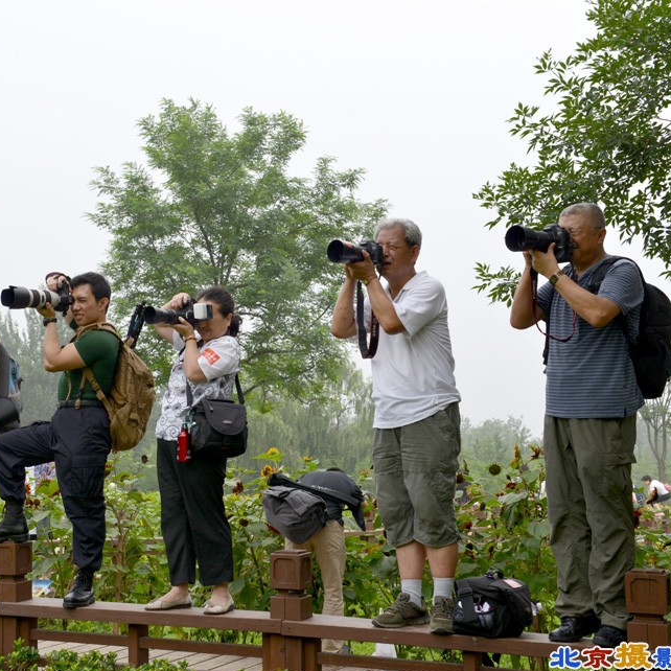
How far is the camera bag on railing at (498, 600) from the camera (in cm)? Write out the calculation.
Endpoints: (454, 606), (535, 606)
True size ~ 33.0 cm
Size in the image = 535 - 454 = 81 px
Focal length ~ 940 px
Distance = focal length * true size / size in the image = 940 * 33.0 / 81 = 383.0 cm
